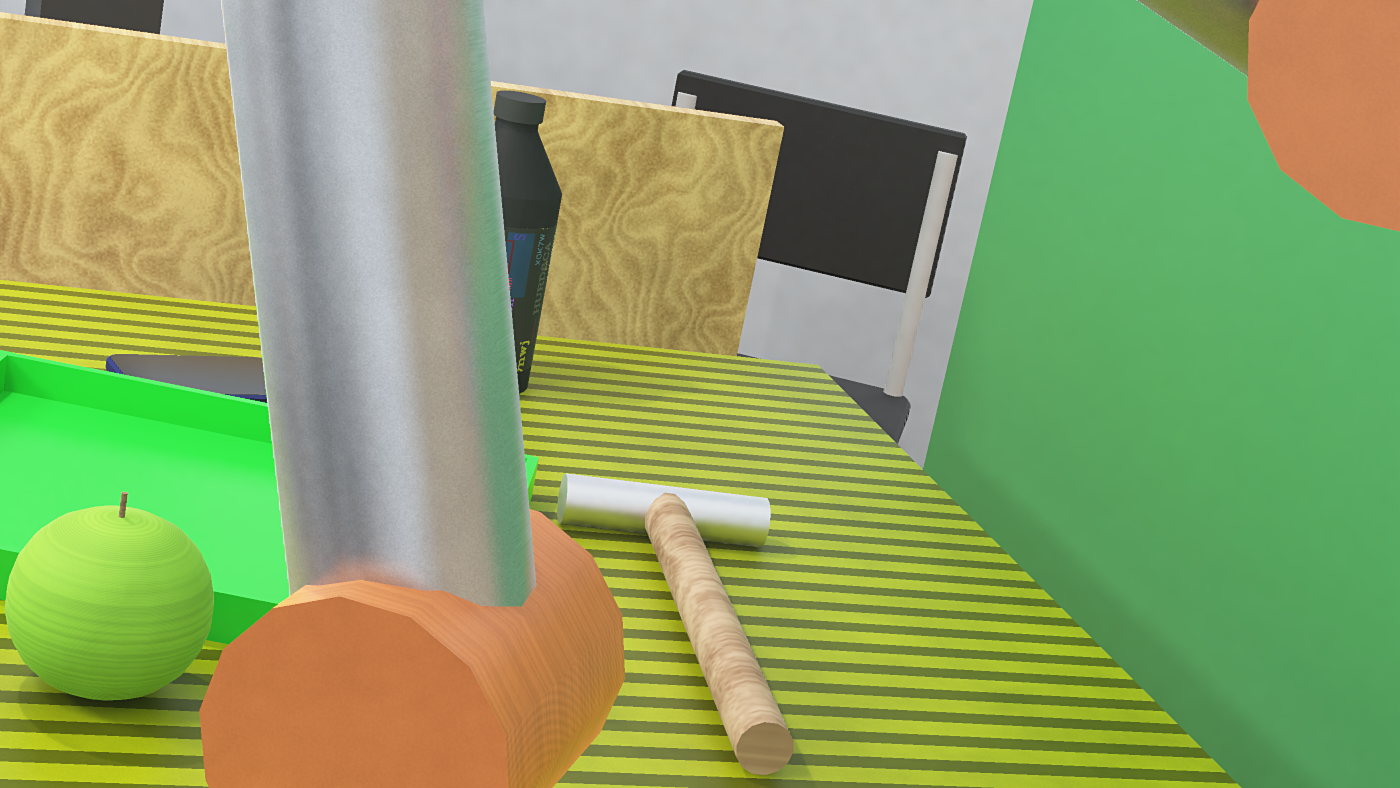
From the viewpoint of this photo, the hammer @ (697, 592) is 1.08m away.
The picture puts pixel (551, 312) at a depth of 1.73m.
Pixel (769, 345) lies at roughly 4.51m from the camera.
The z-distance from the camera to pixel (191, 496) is 1.13m.
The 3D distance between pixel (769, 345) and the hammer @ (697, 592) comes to 3.44m.
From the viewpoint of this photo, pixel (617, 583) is 1.14m away.
